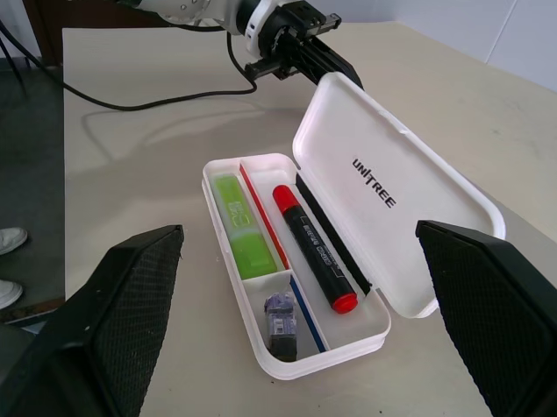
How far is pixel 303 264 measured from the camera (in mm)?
262

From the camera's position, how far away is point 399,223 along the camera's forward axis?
0.231 metres

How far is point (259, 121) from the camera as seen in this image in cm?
40.6

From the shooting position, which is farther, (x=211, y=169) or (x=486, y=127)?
(x=486, y=127)

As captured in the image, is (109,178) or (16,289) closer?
(109,178)

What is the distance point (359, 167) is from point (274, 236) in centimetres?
8.4

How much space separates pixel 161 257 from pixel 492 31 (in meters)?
0.780

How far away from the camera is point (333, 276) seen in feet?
0.783

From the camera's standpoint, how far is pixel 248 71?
1.027 ft

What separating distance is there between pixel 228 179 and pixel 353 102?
0.125 metres

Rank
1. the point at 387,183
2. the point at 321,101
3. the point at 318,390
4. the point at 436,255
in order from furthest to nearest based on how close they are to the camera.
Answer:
the point at 321,101, the point at 387,183, the point at 318,390, the point at 436,255

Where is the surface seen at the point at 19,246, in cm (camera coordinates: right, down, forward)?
(-82.1, 12.1, 107.6)

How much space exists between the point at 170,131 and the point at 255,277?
0.215 meters

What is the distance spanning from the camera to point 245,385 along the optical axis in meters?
0.194

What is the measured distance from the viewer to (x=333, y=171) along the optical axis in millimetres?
288

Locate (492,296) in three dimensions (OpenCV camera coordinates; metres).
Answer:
(0.043, 0.018, 0.069)

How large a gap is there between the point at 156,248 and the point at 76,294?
21 mm

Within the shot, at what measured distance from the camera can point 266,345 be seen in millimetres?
212

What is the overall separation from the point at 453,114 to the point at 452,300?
47.8 centimetres

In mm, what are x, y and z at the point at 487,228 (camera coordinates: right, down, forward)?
(110, 10, 181)

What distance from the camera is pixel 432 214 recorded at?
0.695ft

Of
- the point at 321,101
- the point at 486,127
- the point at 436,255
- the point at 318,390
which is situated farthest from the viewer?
the point at 486,127

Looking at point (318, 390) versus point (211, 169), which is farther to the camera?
point (211, 169)
